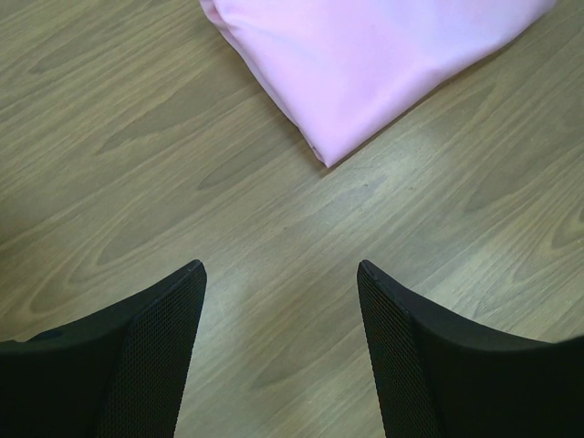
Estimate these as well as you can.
- Checking: how far is the point at (224, 176) from my camera right now?
- Roughly 28.8 cm from the viewpoint.
- Estimate how far from the lens the point at (155, 182) is.
- Maybe 28.5 cm.
- What depth does the camera see the point at (66, 142) at?
- Somewhere near 28.7 cm.
